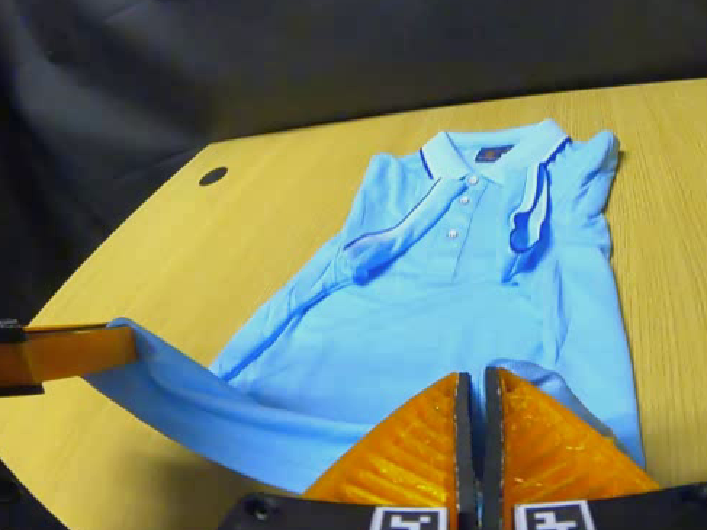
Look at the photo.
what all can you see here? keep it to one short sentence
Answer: there's a light blue polo shirt on a wooden table, some orange gripper fingers and a dark backdrop.
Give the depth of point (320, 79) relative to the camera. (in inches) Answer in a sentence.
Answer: In camera coordinates, point (320, 79) has a depth of 25.0 inches.
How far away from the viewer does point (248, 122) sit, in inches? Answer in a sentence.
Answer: The scene depth at point (248, 122) is 28.8 inches.
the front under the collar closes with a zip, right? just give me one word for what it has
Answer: buttons
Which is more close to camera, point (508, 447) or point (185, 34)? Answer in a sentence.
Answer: Depth-wise, of point (508, 447) and point (185, 34), the nearer is point (508, 447).
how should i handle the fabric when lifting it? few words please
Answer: gently, by the hem edges
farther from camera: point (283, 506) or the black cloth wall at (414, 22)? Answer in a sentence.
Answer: Seen from the camera, of point (283, 506) and the black cloth wall at (414, 22) the further one is the black cloth wall at (414, 22).
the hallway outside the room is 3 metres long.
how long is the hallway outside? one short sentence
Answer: the hallway is 3 metres long.
